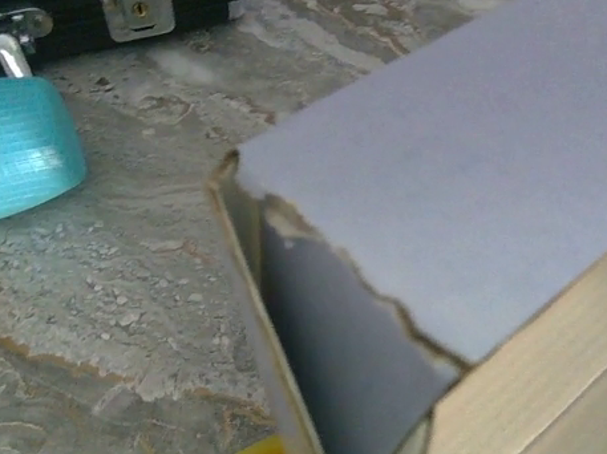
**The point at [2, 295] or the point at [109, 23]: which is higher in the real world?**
The point at [109, 23]

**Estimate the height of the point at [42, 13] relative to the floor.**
3.2 centimetres

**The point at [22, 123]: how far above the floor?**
3.9 centimetres

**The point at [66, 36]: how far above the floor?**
1.8 centimetres

